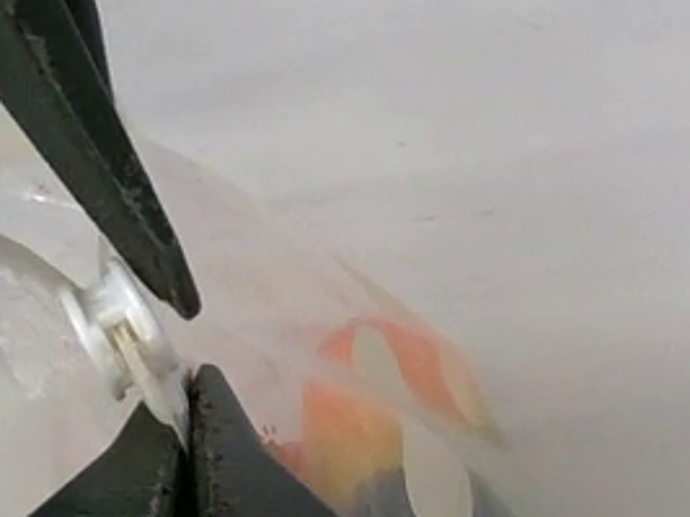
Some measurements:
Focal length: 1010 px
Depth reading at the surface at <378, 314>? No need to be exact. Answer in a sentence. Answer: Along the camera's viewing axis, the surface at <378, 314> is 455 millimetres out.
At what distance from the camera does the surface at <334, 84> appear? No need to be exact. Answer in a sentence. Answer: Looking through the camera, the surface at <334, 84> is about 538 millimetres away.
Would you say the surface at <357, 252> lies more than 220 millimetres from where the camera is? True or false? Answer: True.
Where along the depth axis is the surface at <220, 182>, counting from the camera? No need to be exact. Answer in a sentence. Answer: The camera is separated from the surface at <220, 182> by 506 millimetres.
